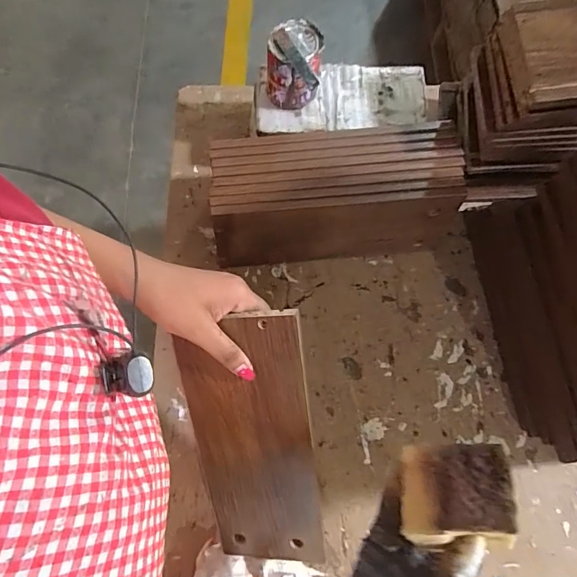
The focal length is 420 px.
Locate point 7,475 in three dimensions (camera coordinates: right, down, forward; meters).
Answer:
(-0.122, 0.081, 0.169)

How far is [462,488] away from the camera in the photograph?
0.291m

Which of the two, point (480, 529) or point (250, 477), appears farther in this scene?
point (250, 477)

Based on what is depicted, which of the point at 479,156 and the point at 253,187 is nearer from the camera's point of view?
the point at 253,187

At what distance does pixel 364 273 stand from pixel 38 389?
460mm

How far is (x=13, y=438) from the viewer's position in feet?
0.588

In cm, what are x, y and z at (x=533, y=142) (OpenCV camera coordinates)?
(27.9, -16.9, 51.9)

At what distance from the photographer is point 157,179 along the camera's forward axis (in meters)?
1.619

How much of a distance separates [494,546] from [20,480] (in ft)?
1.764

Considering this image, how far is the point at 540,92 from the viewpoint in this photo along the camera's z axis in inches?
17.49

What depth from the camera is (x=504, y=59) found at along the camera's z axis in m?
0.475

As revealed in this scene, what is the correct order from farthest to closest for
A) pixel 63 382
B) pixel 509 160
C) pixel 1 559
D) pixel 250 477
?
pixel 509 160, pixel 250 477, pixel 63 382, pixel 1 559

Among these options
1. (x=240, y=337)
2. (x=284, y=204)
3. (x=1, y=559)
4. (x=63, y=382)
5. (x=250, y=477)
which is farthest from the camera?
(x=284, y=204)

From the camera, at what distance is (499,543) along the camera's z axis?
51.5cm

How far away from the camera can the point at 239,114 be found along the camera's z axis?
0.648m

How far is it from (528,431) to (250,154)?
479 millimetres

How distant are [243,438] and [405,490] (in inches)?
6.19

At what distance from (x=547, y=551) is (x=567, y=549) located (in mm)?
23

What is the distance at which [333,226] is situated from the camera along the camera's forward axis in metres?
0.525

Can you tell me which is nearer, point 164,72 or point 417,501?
point 417,501

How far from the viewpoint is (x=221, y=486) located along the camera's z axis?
434 mm

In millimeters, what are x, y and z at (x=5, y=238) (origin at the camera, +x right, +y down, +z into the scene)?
(-163, -29, 224)

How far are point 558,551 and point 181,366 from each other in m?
0.493
